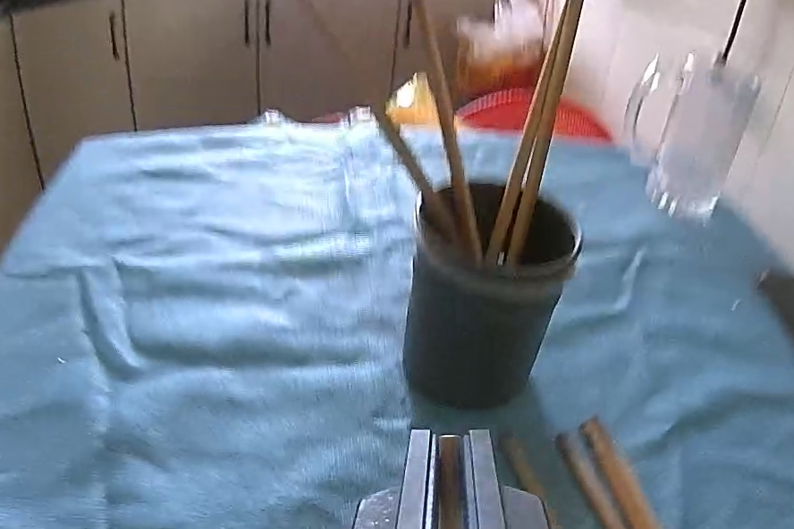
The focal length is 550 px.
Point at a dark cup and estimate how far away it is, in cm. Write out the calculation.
Pixel: (477, 323)
Opposite edges: (410, 293), (553, 307)
Apparent span = √((553 − 410)² + (307 − 293)²) = 144 px
True span ≈ 7.0 cm
Distance from the camera = focal length × true span ÷ apparent span = 550 × 7.0 ÷ 144 = 26.7 cm
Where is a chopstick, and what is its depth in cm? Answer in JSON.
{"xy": [606, 452], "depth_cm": 28.7}
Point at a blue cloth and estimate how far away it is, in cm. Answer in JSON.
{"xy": [169, 396], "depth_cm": 27.1}
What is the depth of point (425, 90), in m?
0.84
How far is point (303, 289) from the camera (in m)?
0.35
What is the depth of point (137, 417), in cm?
25.6
